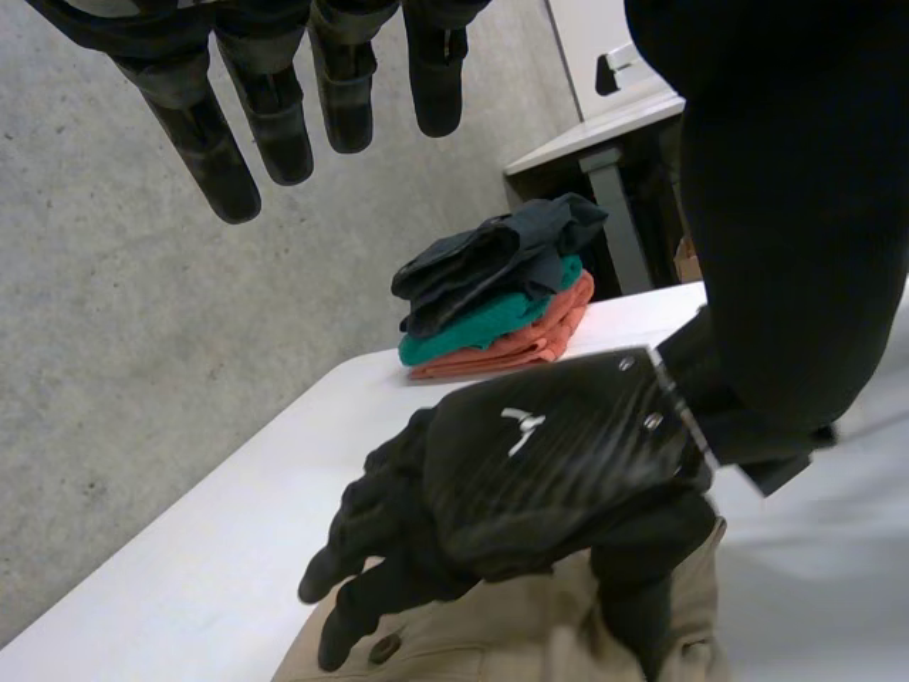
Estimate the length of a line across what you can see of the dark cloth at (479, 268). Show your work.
Actual span: about 26.4 cm
Opposite edges: (398, 296), (602, 228)
Apparent span = sqrt((602 - 398)^2 + (296 - 228)^2) = 215 px
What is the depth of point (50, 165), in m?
0.628
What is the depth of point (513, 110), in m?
1.902
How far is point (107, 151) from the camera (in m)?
0.686
